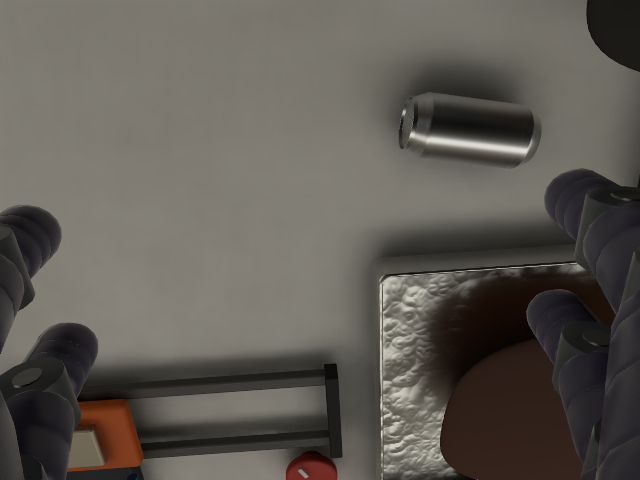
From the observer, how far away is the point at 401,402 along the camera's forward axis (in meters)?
0.58

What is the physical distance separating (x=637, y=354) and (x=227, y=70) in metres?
0.42

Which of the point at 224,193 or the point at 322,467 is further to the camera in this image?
the point at 322,467

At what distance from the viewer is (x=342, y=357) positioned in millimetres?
558

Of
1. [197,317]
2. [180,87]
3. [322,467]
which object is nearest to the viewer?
[180,87]

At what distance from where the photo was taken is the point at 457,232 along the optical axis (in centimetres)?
49.6

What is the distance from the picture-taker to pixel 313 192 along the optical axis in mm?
472

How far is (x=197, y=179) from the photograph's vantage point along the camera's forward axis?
1.516ft

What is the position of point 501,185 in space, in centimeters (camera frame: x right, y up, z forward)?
(19.4, 5.8, 47.6)

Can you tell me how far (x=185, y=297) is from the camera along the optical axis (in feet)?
1.70

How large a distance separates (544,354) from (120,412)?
481 mm

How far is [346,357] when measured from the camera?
55.8 centimetres

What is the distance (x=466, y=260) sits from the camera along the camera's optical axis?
18.91 inches

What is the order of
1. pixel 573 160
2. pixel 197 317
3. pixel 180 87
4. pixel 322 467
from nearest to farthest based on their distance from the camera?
pixel 180 87 → pixel 573 160 → pixel 197 317 → pixel 322 467

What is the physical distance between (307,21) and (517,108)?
206mm

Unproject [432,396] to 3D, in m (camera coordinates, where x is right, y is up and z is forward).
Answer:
(0.147, -0.204, 0.582)

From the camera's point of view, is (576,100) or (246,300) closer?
(576,100)

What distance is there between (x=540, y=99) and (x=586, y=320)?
36.8 cm

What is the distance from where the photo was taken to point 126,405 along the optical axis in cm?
52.9

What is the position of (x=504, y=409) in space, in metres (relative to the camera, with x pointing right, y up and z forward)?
(0.203, -0.187, 0.491)

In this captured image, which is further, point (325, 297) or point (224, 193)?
point (325, 297)

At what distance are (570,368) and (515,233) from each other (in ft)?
1.32

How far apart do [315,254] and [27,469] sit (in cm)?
40.7
